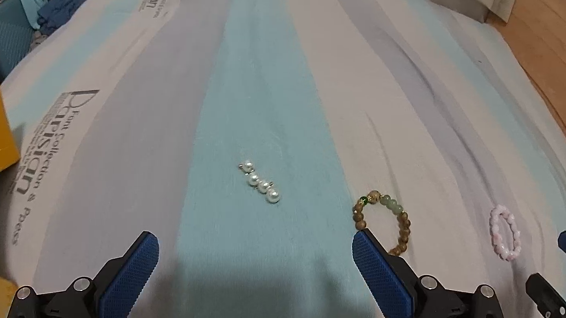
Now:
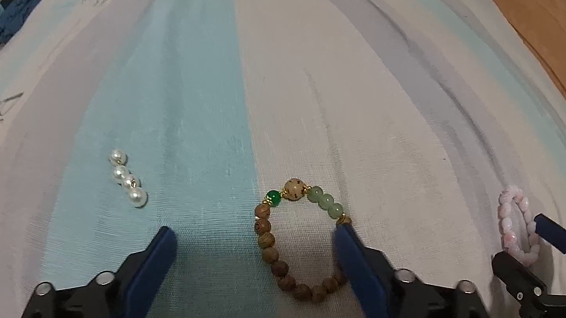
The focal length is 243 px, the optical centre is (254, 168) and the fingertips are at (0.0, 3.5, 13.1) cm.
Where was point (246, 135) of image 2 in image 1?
[334, 154]
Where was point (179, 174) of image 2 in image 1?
[297, 180]
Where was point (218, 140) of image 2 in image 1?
[316, 156]
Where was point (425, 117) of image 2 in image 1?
[442, 154]
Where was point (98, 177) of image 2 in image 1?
[228, 178]
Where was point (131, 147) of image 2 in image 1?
[256, 156]
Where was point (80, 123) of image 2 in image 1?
[196, 131]
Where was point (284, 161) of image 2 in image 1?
[362, 176]
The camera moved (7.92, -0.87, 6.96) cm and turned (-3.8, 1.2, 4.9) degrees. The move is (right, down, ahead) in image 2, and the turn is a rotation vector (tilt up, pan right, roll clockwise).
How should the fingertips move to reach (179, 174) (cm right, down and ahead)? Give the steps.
Same point in image 1: (297, 180)
Lens distortion: small
Corrected for the turn = (297, 180) rotated by (3.8, -1.2, -4.9) degrees = (292, 160)
Parallax in x = 292 - 179 = 113 px
Pixels from centre = 292 - 254 = 38 px
Depth = (focal length * move right - pixels from centre * move ahead) / parallax = (243 * 7.92 - 38 * 6.96) / 113 = (1924.56 - 264.48) / 113 = 1660.08 / 113 = 14.7 cm
Right of the camera ≈ -4.8 cm
Down from the camera ≈ 0.4 cm
Offset = (right, down, depth) - fingertips = (-4.8, 0.4, 14.7) - (0.0, 3.5, 13.1) = (-4.8, -3.1, 1.6) cm
Between the fingers? no
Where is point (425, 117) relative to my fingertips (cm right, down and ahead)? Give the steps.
Same point in image 1: (442, 154)
Lens distortion: too large to triangulate
Depth ≈ 16.2 cm
Right of the camera ≈ 14.2 cm
Down from the camera ≈ -4.2 cm
Offset = (right, down, depth) - fingertips = (14.2, -4.2, 16.2) - (0.0, 3.5, 13.1) = (14.2, -7.7, 3.1) cm
Between the fingers? no
